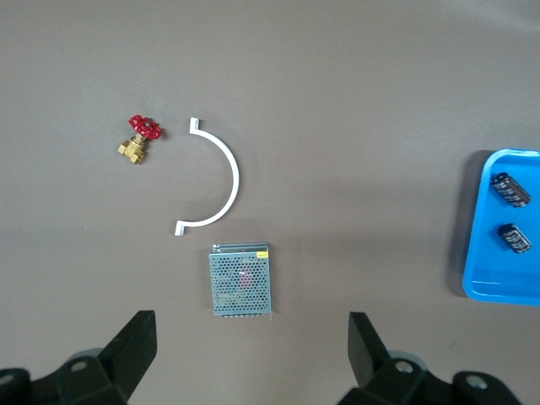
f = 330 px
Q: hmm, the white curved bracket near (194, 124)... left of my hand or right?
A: left
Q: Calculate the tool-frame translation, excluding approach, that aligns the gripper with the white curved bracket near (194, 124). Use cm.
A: left: 11.7 cm, then up: 16.2 cm
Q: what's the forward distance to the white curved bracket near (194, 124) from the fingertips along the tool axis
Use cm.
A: 37.9 cm
